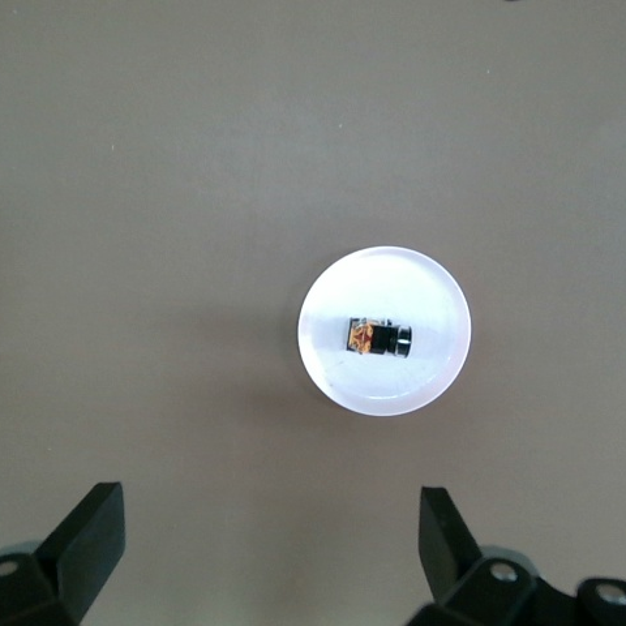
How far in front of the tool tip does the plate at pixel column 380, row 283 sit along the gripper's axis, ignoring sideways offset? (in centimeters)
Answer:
38.8
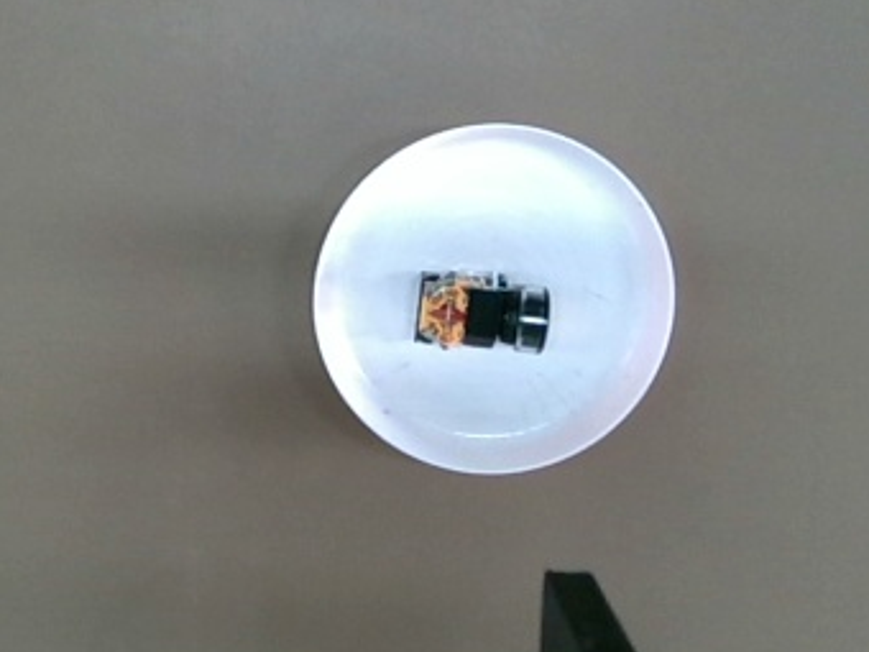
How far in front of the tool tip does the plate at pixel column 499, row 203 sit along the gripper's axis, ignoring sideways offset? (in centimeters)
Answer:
35.4
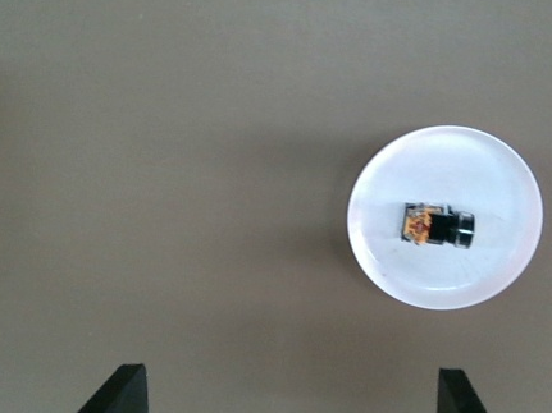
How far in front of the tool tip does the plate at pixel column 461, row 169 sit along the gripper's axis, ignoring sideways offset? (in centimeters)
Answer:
31.8
